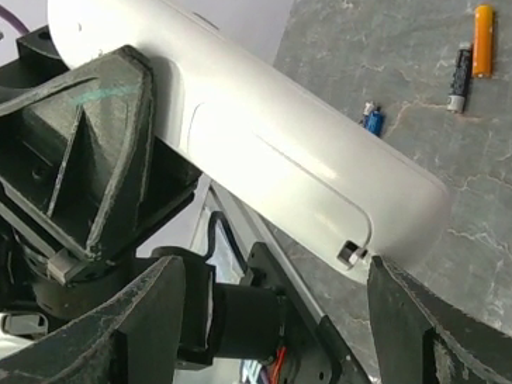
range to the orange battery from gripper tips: 0.232 m
